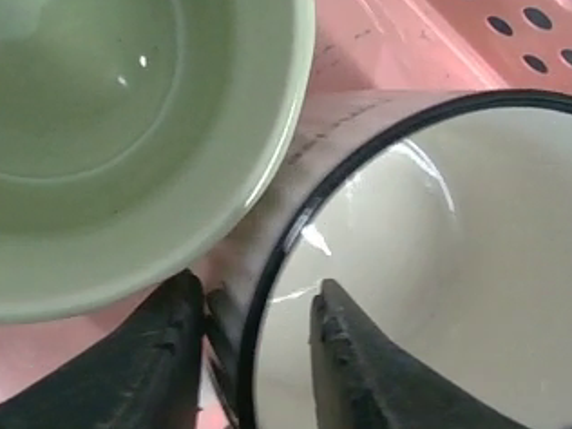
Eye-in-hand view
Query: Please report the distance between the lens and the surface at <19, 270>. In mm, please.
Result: 121 millimeters
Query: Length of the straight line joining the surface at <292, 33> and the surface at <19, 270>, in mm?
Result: 56 millimeters
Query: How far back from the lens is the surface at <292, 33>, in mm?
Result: 115 millimeters
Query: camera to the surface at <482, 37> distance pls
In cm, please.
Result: 21.1 centimeters
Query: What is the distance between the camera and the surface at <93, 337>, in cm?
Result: 20.4 centimeters
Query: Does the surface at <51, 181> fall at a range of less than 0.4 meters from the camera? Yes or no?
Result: yes
